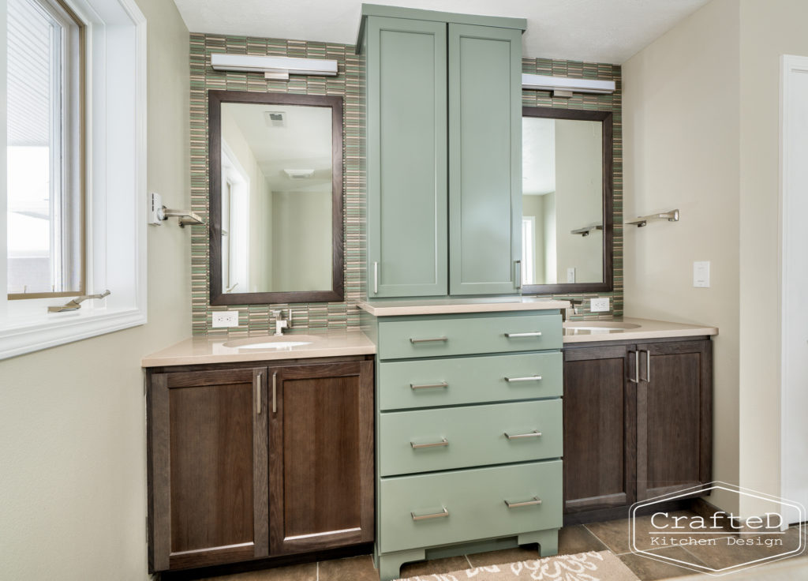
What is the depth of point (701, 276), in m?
2.109
